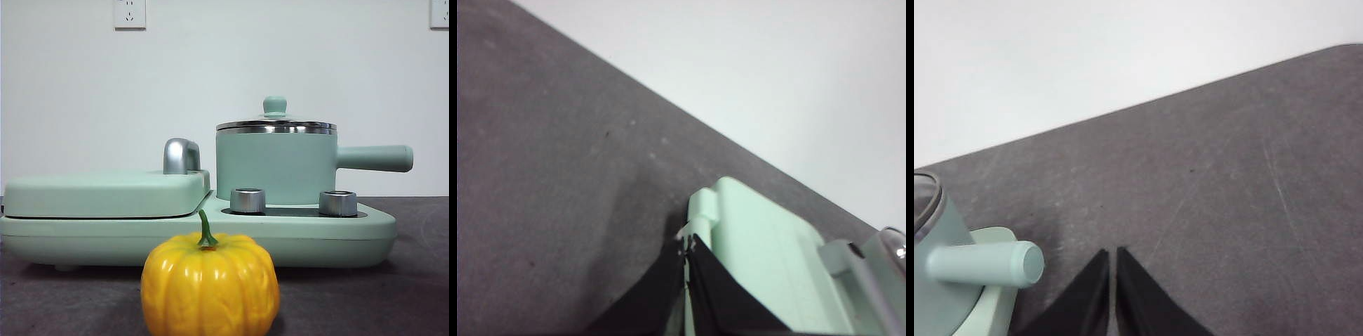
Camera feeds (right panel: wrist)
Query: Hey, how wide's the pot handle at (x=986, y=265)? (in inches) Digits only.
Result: 1.1
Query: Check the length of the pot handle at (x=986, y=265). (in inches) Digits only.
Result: 3.5
